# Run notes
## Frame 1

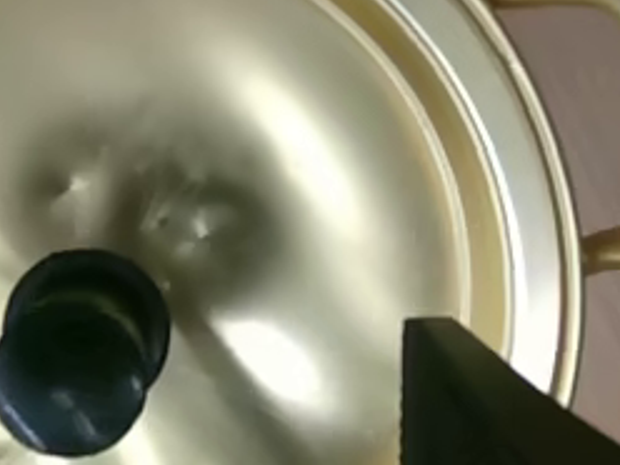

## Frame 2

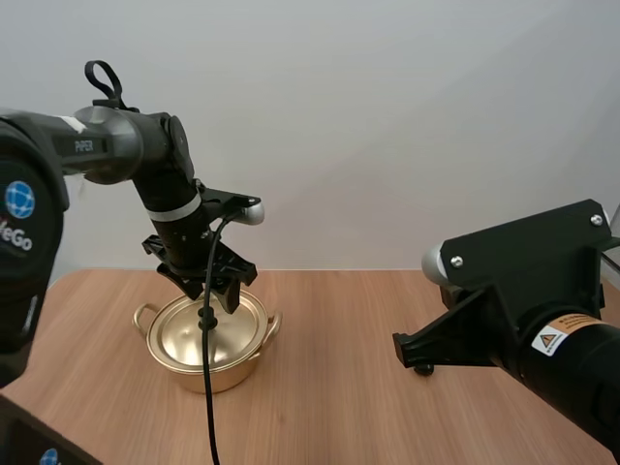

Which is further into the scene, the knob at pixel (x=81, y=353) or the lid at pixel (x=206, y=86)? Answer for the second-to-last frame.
The farther one is the lid.
